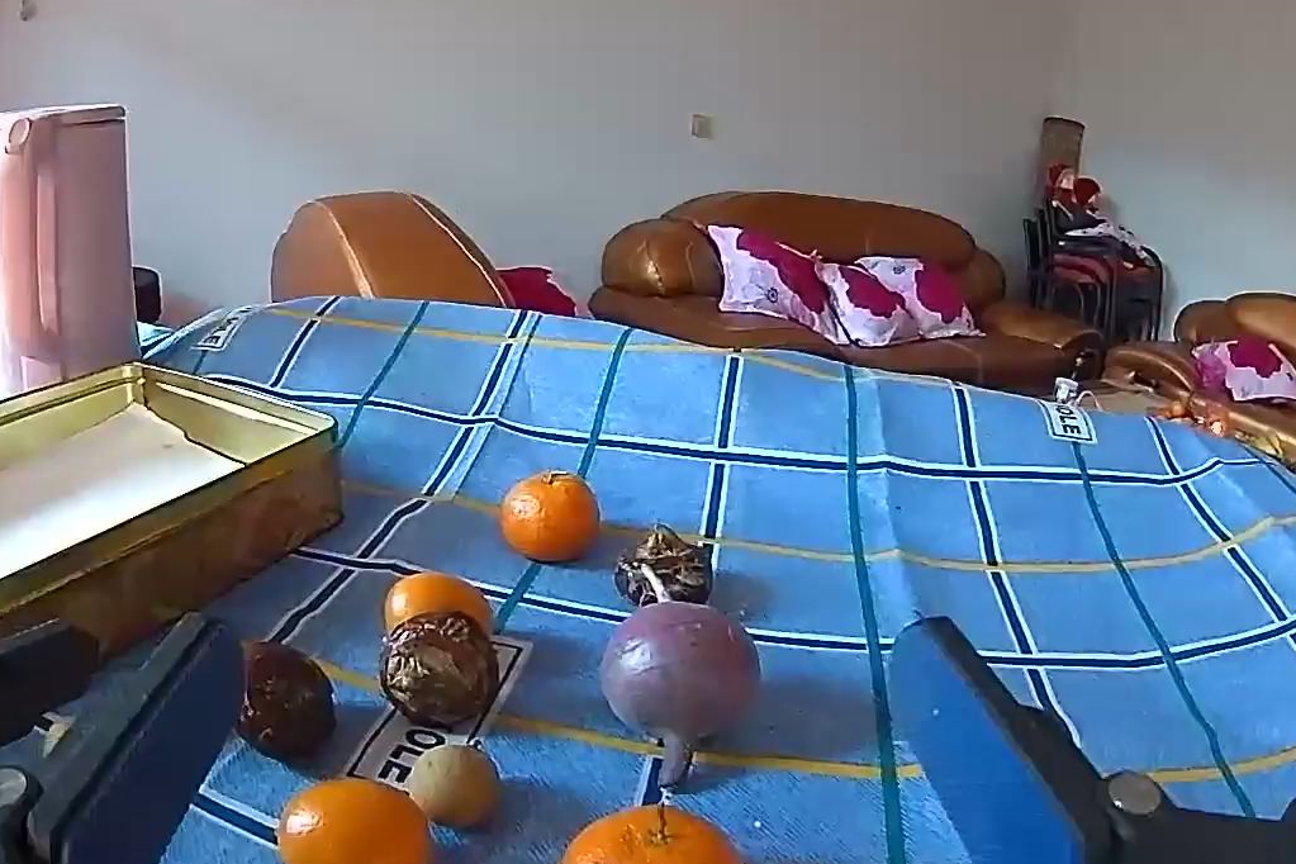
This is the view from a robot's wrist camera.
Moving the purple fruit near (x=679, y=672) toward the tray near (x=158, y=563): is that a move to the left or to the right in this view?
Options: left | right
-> left
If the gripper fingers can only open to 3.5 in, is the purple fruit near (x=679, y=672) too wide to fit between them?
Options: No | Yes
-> No
